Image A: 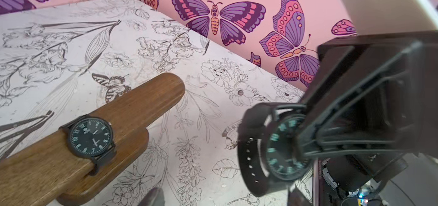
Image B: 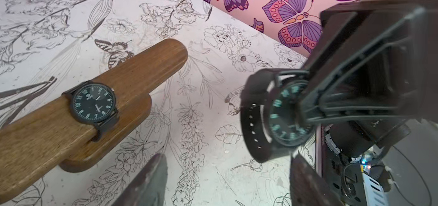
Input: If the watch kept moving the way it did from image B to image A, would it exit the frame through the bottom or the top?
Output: the bottom
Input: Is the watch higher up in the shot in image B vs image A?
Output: yes
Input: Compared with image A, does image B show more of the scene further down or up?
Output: down
